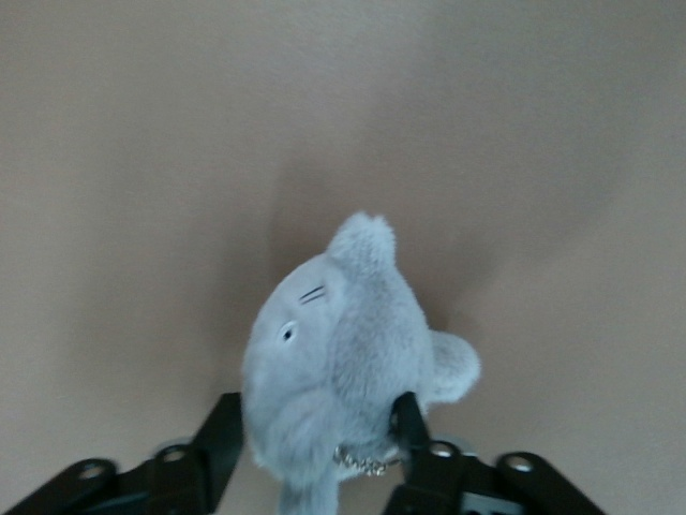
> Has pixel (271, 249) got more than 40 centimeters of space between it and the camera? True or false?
False
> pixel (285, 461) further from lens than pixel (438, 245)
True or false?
False
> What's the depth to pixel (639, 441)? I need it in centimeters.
22.4
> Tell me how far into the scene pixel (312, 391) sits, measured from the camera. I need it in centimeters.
13.6
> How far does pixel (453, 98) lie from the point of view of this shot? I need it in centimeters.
17.9
